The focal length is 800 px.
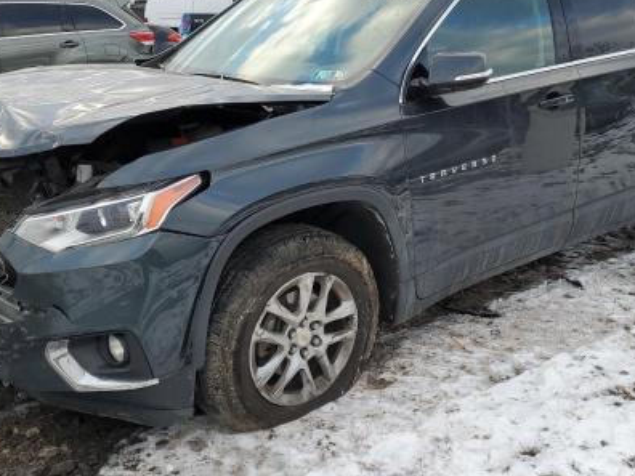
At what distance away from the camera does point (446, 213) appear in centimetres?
341

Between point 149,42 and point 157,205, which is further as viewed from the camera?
point 149,42

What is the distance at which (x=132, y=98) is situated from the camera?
309 centimetres

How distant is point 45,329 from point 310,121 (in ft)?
3.91

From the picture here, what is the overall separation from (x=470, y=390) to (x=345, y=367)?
568mm

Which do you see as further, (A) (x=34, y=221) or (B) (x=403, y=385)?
(B) (x=403, y=385)

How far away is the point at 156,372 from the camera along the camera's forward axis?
108 inches

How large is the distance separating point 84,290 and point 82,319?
0.33 feet

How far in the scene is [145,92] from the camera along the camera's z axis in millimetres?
3226

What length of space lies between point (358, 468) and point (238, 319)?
688 mm

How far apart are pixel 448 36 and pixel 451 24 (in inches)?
2.3

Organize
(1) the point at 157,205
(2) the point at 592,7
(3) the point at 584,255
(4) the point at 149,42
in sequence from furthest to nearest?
(4) the point at 149,42
(3) the point at 584,255
(2) the point at 592,7
(1) the point at 157,205

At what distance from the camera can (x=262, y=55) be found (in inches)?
148

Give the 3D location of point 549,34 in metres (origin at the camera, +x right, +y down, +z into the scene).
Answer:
(1.14, -1.00, 3.85)

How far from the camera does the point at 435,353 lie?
3767mm

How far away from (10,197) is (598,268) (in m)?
3.34

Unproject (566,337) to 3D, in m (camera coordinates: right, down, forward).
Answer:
(1.21, 0.48, 3.89)

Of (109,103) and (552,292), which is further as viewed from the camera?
(552,292)

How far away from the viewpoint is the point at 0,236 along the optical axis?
3007 mm

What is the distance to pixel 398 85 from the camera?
10.6 feet

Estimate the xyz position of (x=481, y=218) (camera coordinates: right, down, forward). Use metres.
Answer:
(0.74, -0.09, 3.56)

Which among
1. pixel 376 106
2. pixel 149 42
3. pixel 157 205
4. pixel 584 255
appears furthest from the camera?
pixel 149 42

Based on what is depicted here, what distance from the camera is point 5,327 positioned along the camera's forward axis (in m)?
2.80
